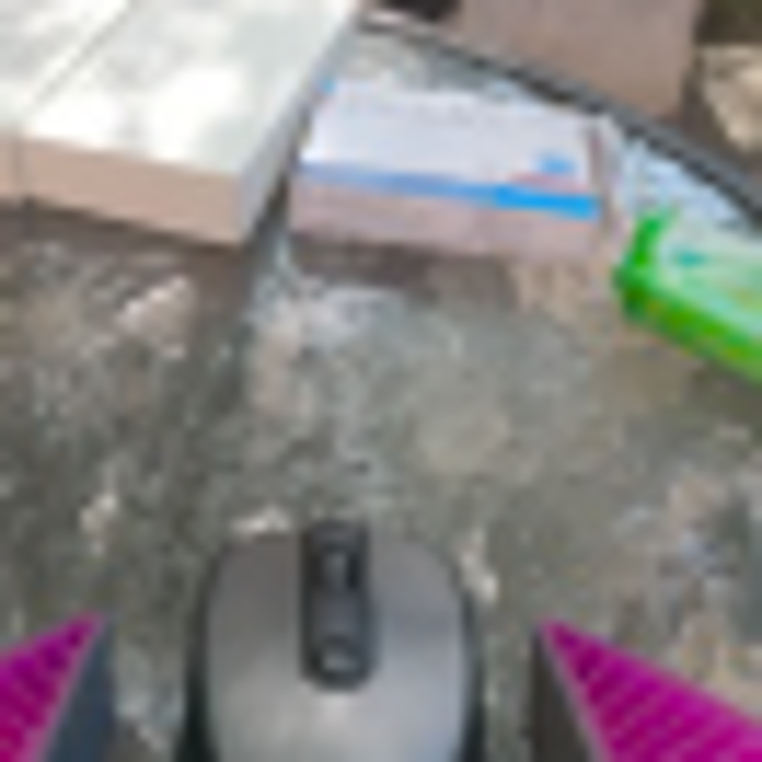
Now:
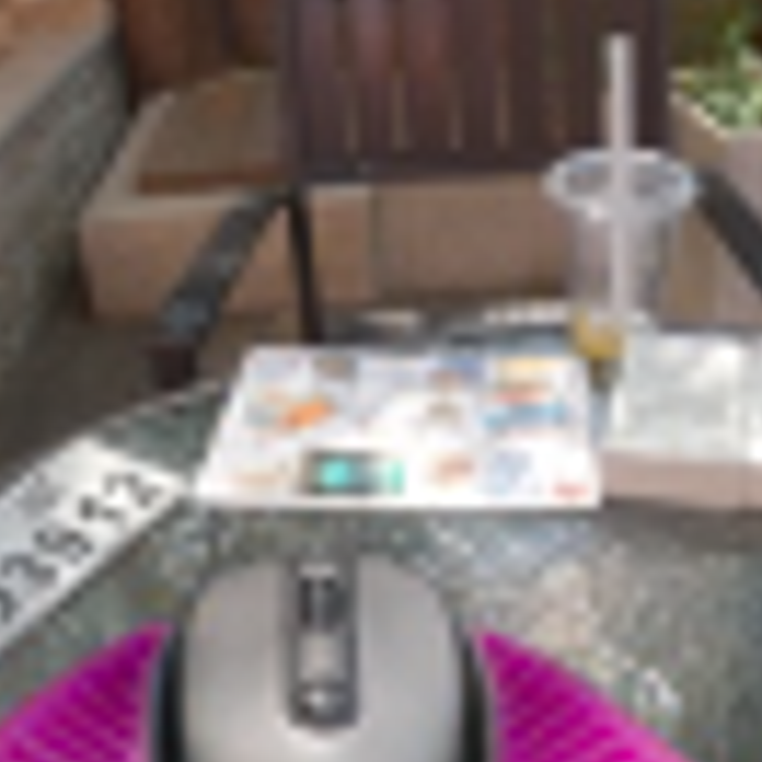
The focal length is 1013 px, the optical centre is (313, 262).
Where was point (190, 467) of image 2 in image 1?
out of view
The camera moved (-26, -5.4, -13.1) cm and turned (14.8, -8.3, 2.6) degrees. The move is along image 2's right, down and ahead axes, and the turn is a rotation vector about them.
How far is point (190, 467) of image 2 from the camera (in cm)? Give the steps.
Match in image 1: out of view, so can't triangulate
Depth ≈ 54.4 cm
